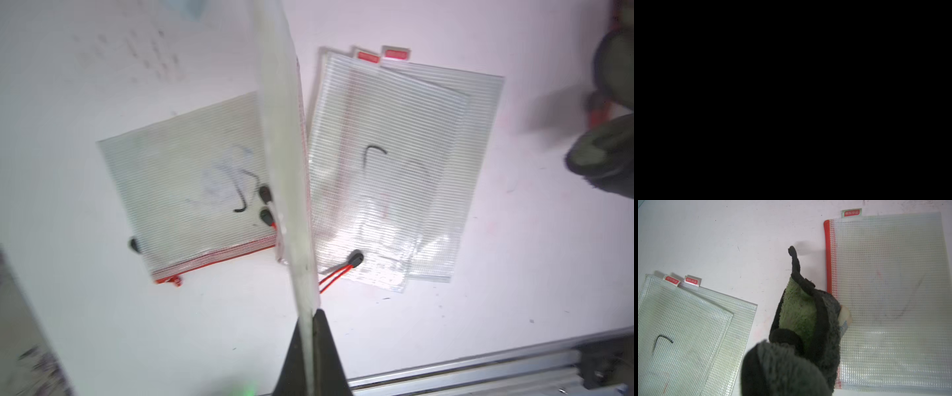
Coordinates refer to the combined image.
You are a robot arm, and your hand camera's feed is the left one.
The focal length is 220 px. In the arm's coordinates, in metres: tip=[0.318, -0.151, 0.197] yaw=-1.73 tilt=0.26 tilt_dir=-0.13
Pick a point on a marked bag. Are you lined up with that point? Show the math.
Marked bag: at (192, 192)
Going straight down, the gripper lands at: (314, 305)
Error right in the image ≈ -0.155 m
Error up in the image ≈ 0.016 m
Image right, in the arm's axes = (cos(yaw), sin(yaw)) = (cos(-1.73), sin(-1.73)) = (-0.159, -0.987)
Image up, in the arm's axes = (-sin(yaw), cos(yaw)) = (0.987, -0.159)
Move = error right × image right + error up × image up = -0.155 × (-0.159, -0.987) + 0.016 × (0.987, -0.159) = (0.040, 0.150) m
New position = tip + move = (0.318, -0.151) + (0.040, 0.150) = (0.358, -0.001) m
Length of the move = √(0.040² + 0.150²) = 0.155 m
Lined up (within 0.02 m)? 0.155 ≥ 0.02, so no
